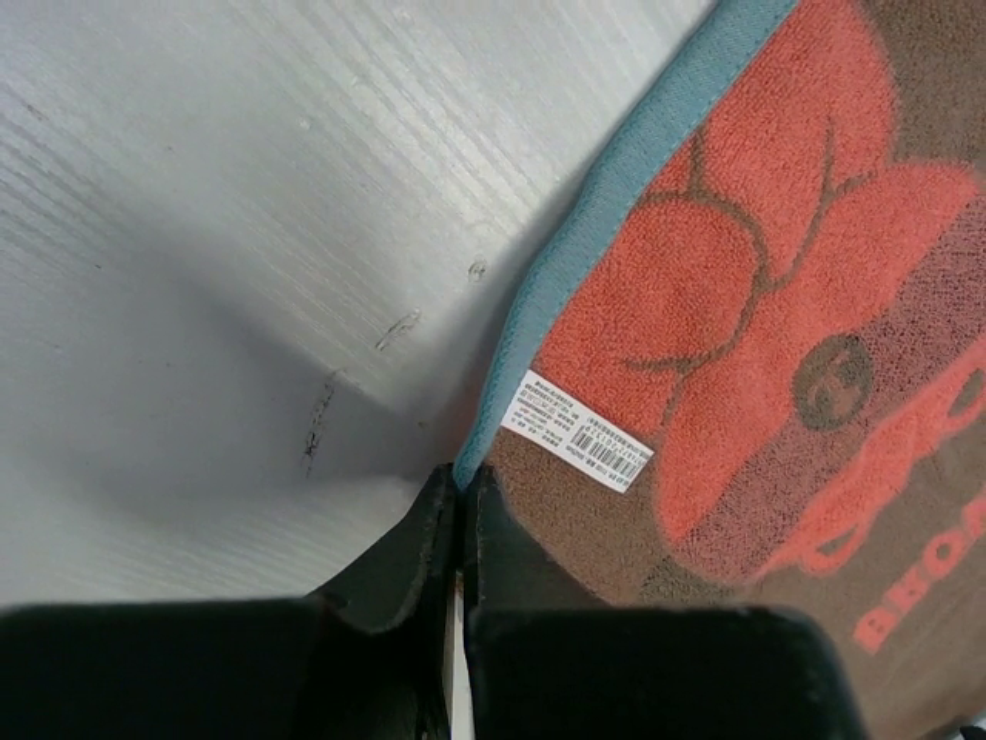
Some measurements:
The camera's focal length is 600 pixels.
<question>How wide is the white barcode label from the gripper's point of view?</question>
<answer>~0.6 inches.</answer>
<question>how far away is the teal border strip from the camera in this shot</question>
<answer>~5.3 inches.</answer>
